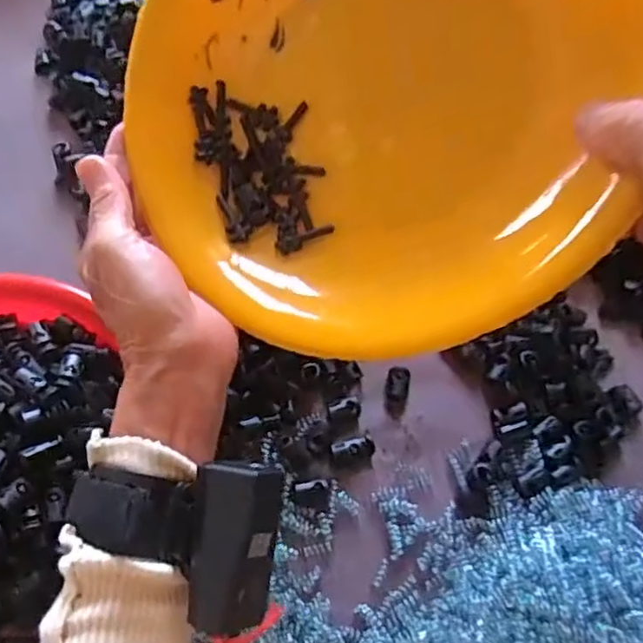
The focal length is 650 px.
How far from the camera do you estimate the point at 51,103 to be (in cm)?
46.9

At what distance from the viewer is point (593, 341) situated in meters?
0.446

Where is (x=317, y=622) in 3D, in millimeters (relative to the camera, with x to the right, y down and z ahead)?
(-4, 174, 356)

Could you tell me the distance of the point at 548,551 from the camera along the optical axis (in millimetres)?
383

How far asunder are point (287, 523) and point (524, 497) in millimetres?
144

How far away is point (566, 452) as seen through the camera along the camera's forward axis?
1.348ft

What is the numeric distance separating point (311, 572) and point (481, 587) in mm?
96

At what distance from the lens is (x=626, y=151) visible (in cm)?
26.0

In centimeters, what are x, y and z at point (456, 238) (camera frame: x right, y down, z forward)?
(5.7, -3.4, 30.9)

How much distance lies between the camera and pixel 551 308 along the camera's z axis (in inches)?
17.83

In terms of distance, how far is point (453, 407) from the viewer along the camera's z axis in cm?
42.1

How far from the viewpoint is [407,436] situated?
0.411 meters

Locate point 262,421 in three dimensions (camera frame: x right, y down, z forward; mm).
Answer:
(-38, 64, 391)

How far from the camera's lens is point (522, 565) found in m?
0.377
